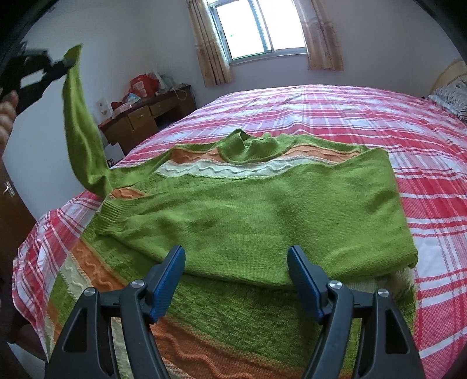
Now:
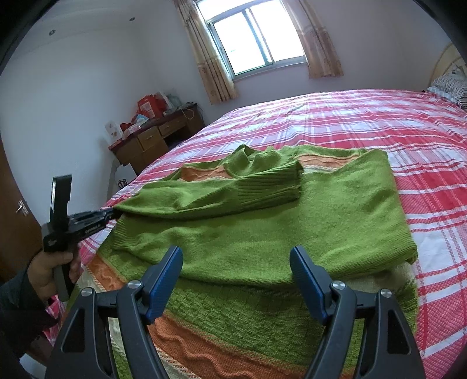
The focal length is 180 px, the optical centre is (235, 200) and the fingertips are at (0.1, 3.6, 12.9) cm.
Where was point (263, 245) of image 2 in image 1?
[262, 238]
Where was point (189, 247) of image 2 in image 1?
[180, 236]
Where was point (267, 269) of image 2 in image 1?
[269, 267]
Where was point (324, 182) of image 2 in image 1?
[325, 175]
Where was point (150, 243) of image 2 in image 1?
[138, 230]
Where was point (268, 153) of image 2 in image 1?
[266, 139]
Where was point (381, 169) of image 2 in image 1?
[384, 169]
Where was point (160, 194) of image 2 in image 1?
[149, 176]
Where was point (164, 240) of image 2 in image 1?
[152, 227]
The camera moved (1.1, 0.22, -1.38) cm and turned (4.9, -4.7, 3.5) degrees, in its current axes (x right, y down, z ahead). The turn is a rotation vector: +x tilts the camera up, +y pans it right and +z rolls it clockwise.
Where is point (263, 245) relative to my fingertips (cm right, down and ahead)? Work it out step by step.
Match in image 1: (262, 238)
Lens distortion: small
Without the rotation = (262, 238) rotated by (-4.9, 4.7, -3.5) degrees = (281, 253)
Shift in x = 281 - 263 = 18 px
Pixels from centre = 281 - 235 = 46 px
Depth = (focal length * move right - pixels from centre * move ahead) / shift = (180 * 1.1 - 46 * (-1.38)) / 18 = (198 - (-63.48)) / 18 = 261.48 / 18 = 14.5 cm
Right of the camera = (x - centre x) * depth / focal length = (263 - 235) * 14.5 / 180 = 2.3 cm
Down from the camera = (y - centre y) * depth / focal length = (245 - 200) * 14.5 / 180 = 3.6 cm
Offset = (right, down, depth) - fingertips = (2.3, 3.6, 14.5) - (0.1, 3.6, 12.9) = (2.2, 0.0, 1.6) cm
Between the fingers? no
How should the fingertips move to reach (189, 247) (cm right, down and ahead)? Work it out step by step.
Match in image 1: (180, 236)
Lens distortion: small
Without the rotation = (180, 236) rotated by (-4.9, 4.7, -3.5) degrees = (198, 254)
Shift in x = 198 - 189 = 9 px, too small to triangulate
Depth by eye ~ 17.1 cm
Right of the camera ~ -4.6 cm
Down from the camera ~ 4.7 cm
Offset = (right, down, depth) - fingertips = (-4.6, 4.7, 17.1) - (0.1, 3.6, 12.9) = (-4.7, 1.1, 4.2) cm
Between the fingers? no
